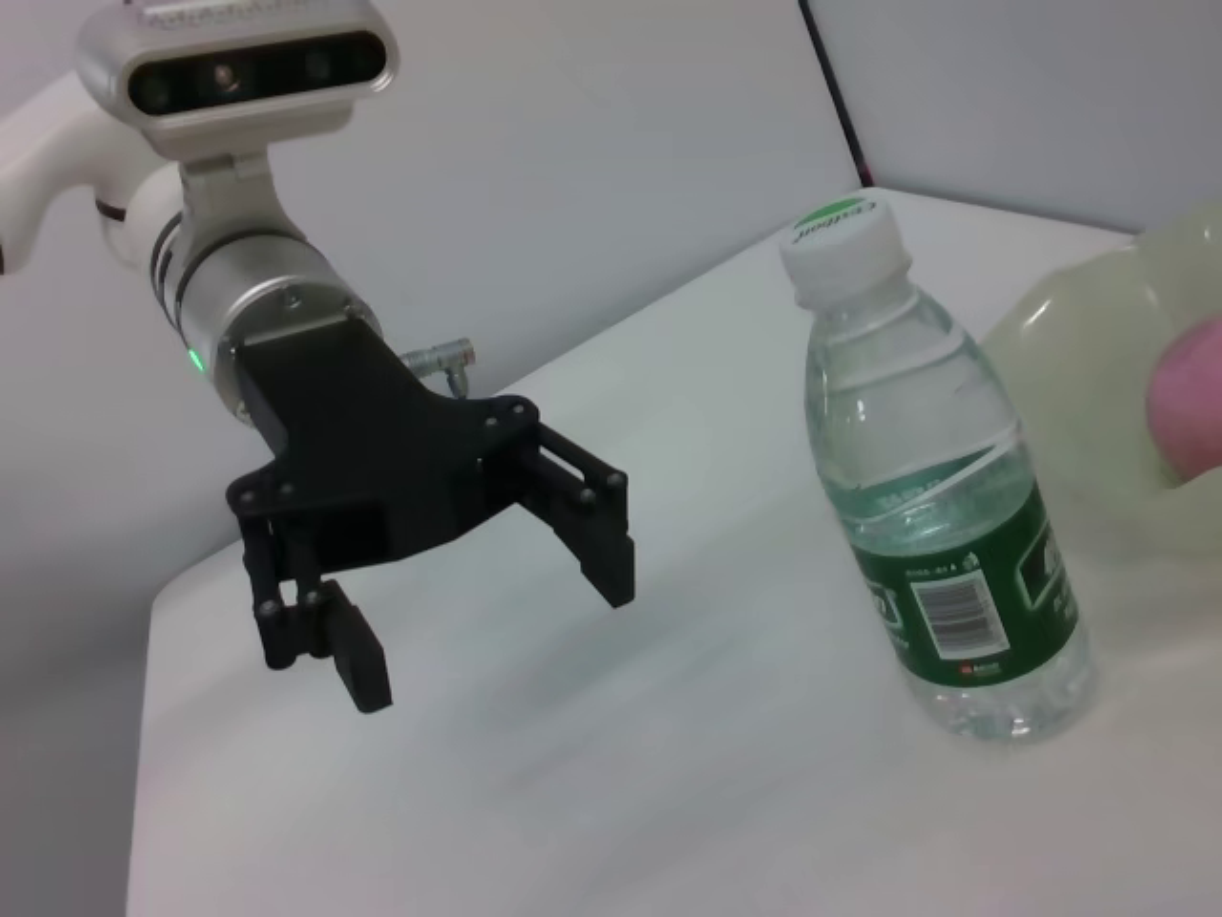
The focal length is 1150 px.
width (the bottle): 5.7 cm
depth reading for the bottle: 32.6 cm
